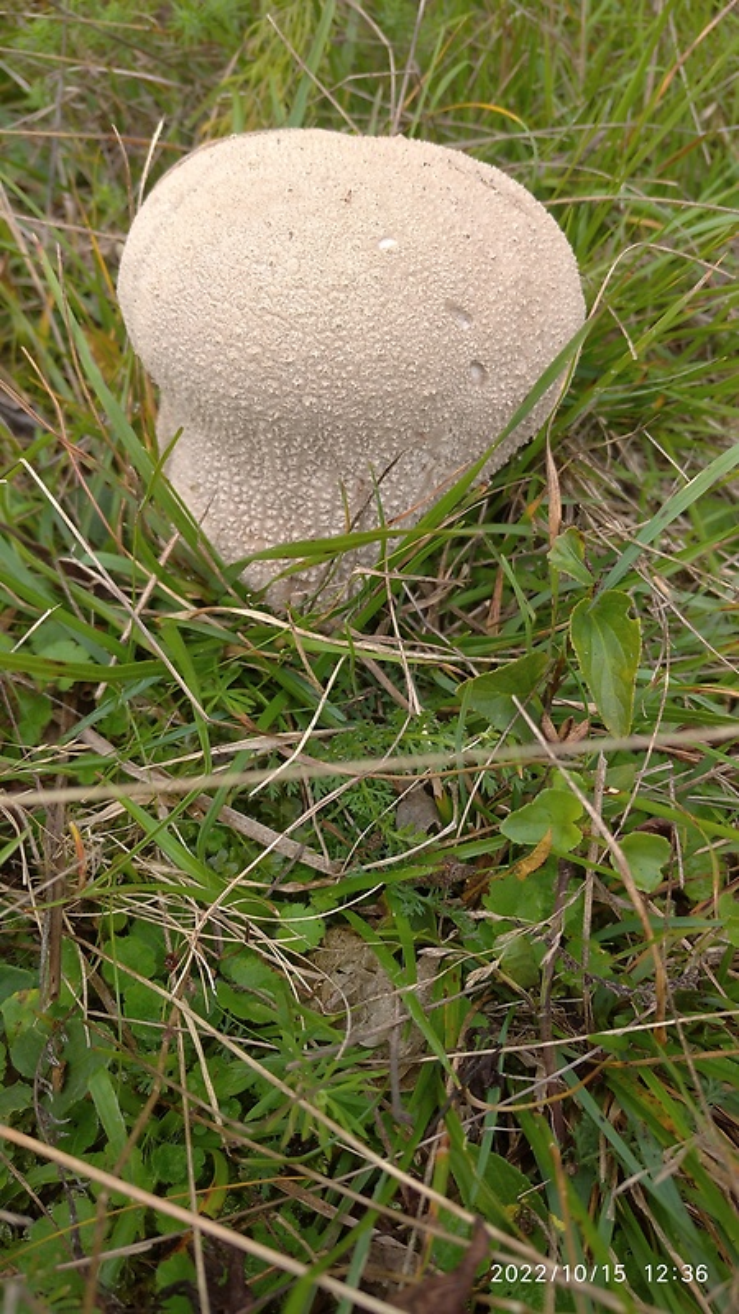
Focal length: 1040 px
Along the camera's viewing axis, pixel [324, 953] is 11 in out.
Along the camera's viewing axis, the broad green leaf located at [608, 656] is 10 in out.
Along the camera's viewing axis, the puffball mushroom located at [339, 329] is 10 in out.
Along the camera's viewing axis, pixel [555, 316] is 11 in out.
Along the camera's viewing axis, pixel [337, 703] is 11 in out.
Along the camera's viewing axis, pixel [220, 477] is 11 in out.
